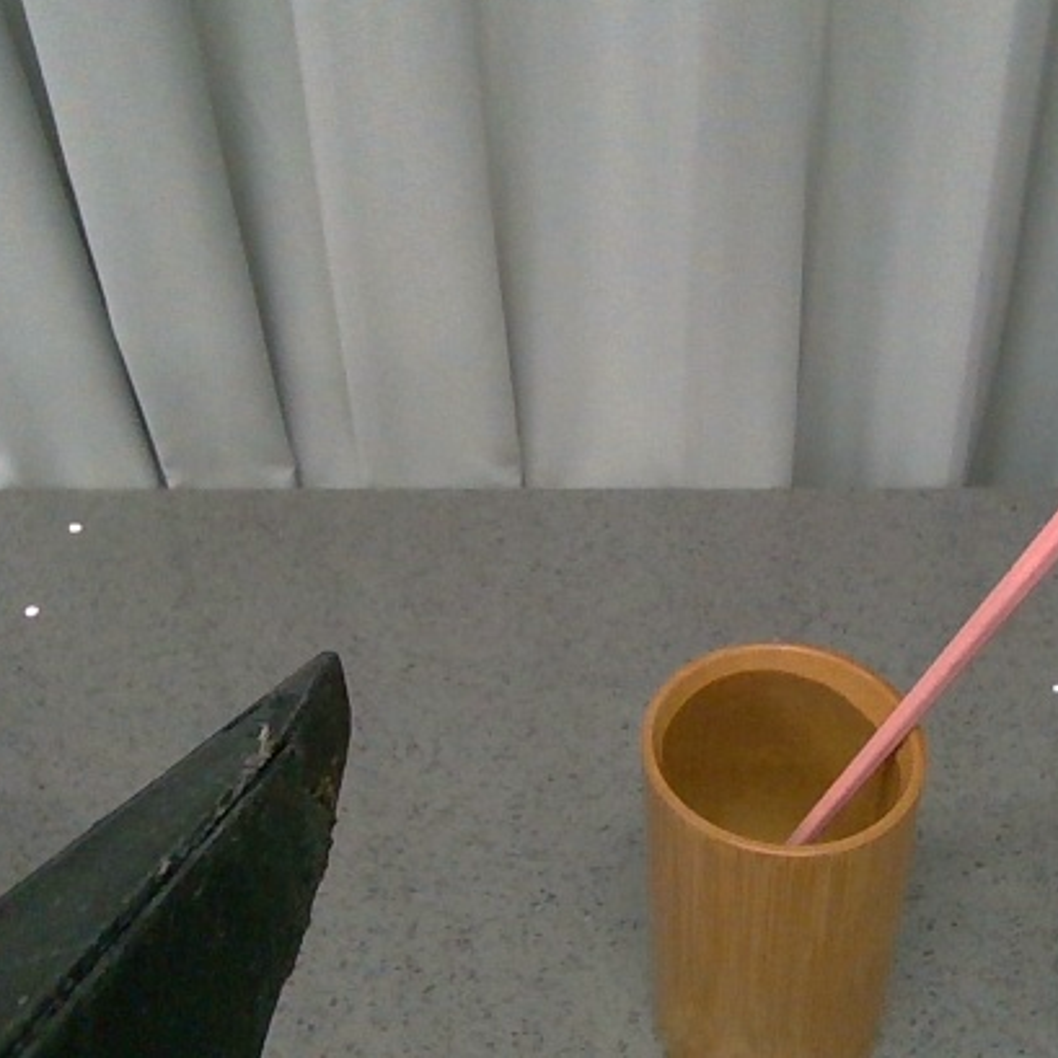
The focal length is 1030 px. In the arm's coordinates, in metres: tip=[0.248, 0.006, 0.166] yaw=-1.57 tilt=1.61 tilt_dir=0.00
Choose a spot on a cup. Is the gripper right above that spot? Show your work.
Cup: pixel (774, 935)
Going straight down, the gripper lands: below the picture
Gap right in the picture ≈ 0.016 m
Gap up in the picture ≈ 0.112 m
Picture right, in the arm's axes = (cos(yaw), sin(yaw)) = (cos(-1.57), sin(-1.57)) = (0.001, -1.000)
Picture up, in the arm's axes = (-sin(yaw), cos(yaw)) = (1.000, 0.001)
Move = gap right × picture right + gap up × picture up = 0.016 × (0.001, -1.000) + 0.112 × (1.000, 0.001) = (0.112, -0.016) m
New position = tip + move = (0.248, 0.006) + (0.112, -0.016) = (0.360, -0.010) m
Distance to move = √(0.112² + (-0.016)²) = 0.113 m
Lined up (within 0.02 m)? 0.113 ≥ 0.02, so no
